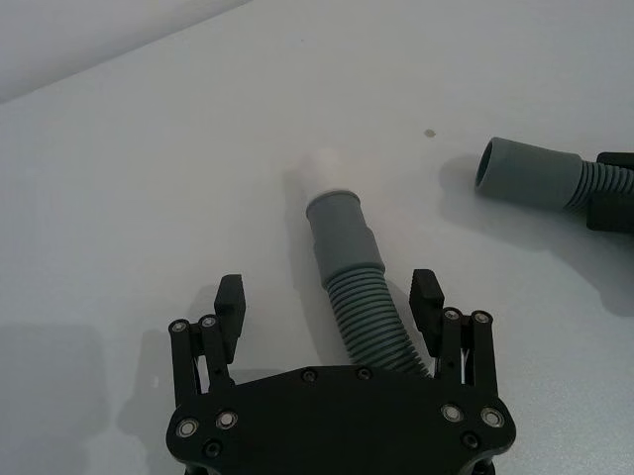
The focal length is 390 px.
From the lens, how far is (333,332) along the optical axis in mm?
147

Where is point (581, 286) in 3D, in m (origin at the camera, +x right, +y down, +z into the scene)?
(0.112, 0.020, 0.163)

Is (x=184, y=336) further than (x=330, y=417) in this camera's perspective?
Yes

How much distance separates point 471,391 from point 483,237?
0.087 meters

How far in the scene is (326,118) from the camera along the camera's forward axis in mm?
192

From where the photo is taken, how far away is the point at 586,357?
0.484ft

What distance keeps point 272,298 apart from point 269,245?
0.92 inches

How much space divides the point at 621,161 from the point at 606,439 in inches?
4.32

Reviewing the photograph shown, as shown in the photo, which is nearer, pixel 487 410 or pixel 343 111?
pixel 487 410

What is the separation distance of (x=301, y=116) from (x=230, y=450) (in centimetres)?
15.1

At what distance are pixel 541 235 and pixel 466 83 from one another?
0.098 meters

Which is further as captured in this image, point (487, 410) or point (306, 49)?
point (306, 49)

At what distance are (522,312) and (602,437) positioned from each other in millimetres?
48

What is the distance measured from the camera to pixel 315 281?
6.15 inches

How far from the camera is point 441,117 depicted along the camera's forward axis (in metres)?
0.201

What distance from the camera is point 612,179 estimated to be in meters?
0.155

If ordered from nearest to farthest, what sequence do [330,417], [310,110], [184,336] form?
[330,417]
[184,336]
[310,110]

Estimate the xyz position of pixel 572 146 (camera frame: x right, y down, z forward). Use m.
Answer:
(0.135, -0.049, 0.203)

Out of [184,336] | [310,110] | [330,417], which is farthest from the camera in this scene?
[310,110]

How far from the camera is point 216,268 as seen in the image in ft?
0.513

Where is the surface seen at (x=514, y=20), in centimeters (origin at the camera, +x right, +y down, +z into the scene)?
(13.2, -14.6, 25.7)

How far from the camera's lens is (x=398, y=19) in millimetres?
243

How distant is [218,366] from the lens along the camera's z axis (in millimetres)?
118
